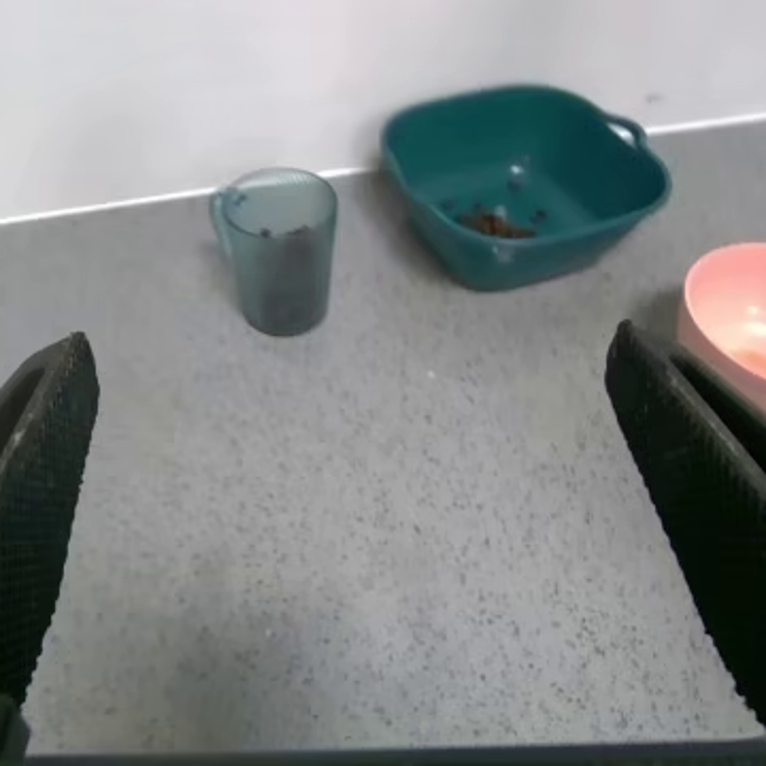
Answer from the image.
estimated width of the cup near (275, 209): 8.0 centimetres.
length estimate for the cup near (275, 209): 12.9 centimetres.
